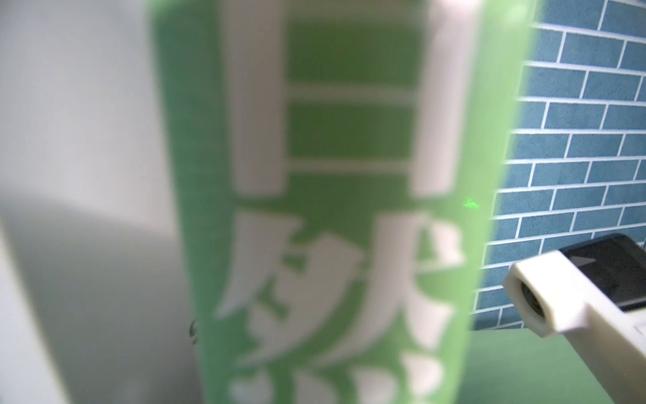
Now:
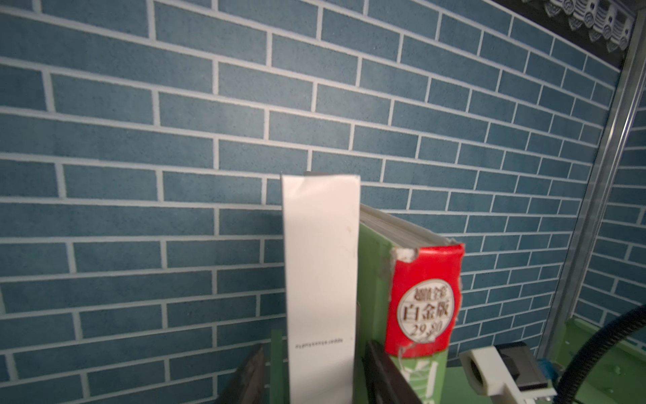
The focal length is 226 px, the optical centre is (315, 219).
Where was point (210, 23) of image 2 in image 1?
out of view
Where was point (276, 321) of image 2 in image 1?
hidden
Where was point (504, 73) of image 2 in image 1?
out of view
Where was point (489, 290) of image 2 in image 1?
[542, 238]
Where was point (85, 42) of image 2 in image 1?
out of view
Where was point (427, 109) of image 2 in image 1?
out of view
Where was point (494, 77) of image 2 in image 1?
out of view
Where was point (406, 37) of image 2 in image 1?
out of view
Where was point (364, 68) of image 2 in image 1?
out of view
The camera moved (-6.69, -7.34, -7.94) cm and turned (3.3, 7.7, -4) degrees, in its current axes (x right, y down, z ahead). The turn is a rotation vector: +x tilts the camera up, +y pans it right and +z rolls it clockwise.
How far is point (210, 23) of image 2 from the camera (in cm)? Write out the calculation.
Match in image 1: out of view, so can't triangulate
Estimated depth ≈ 26.1 cm
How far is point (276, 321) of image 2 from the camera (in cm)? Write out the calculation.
Match in image 1: hidden, so can't triangulate
Estimated depth ≈ 36.5 cm
